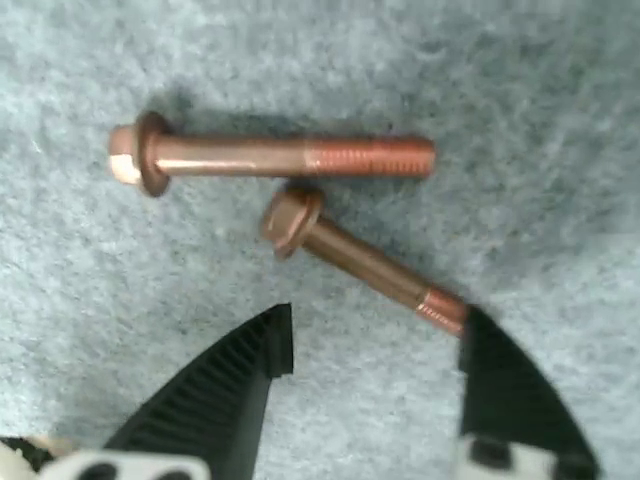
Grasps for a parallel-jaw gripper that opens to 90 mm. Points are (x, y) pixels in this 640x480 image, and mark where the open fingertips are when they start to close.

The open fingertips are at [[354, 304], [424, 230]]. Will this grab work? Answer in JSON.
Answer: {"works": true}

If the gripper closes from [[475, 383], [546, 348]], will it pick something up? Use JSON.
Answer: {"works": false, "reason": "misses"}

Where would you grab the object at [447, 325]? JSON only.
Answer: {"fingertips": [[343, 298], [408, 222]]}

